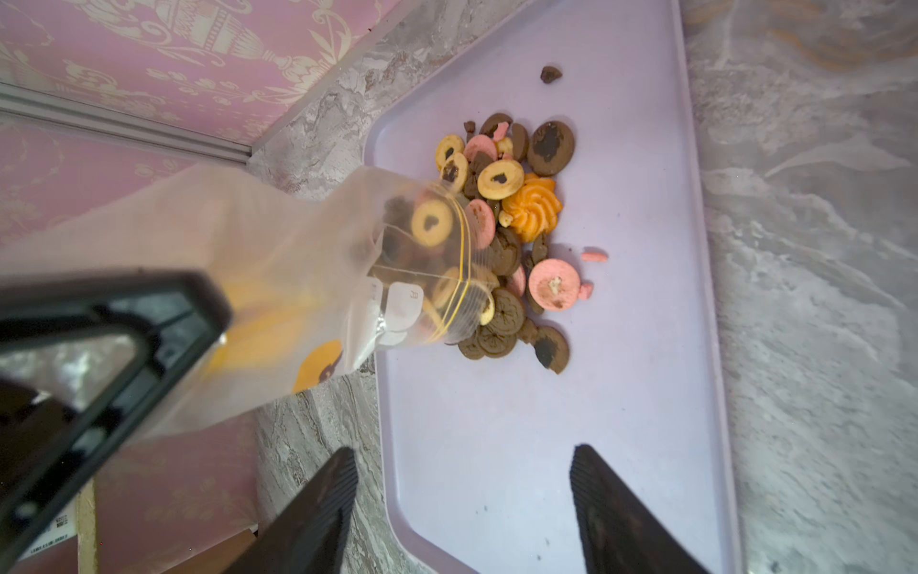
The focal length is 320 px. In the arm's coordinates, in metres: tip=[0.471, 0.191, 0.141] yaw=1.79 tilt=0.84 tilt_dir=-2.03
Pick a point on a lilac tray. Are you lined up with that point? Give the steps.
Lilac tray: at (595, 423)
Where the gripper would land if it went straight down: (601, 380)
Gap right in the picture ≈ -0.003 m
Gap up in the picture ≈ -0.024 m
Picture right, in the arm's axes = (cos(yaw), sin(yaw)) = (cos(1.79), sin(1.79)) = (-0.217, 0.976)
Picture up, in the arm's axes = (-sin(yaw), cos(yaw)) = (-0.976, -0.217)
Move = gap right × picture right + gap up × picture up = -0.003 × (-0.217, 0.976) + (-0.024) × (-0.976, -0.217) = (0.024, 0.002) m
Goal = tip + move = (0.471, 0.191) + (0.024, 0.002) = (0.495, 0.193) m
Distance to move = √(0.024² + 0.002²) = 0.024 m
Lined up (within 0.02 m)? 0.024 ≥ 0.02, so no
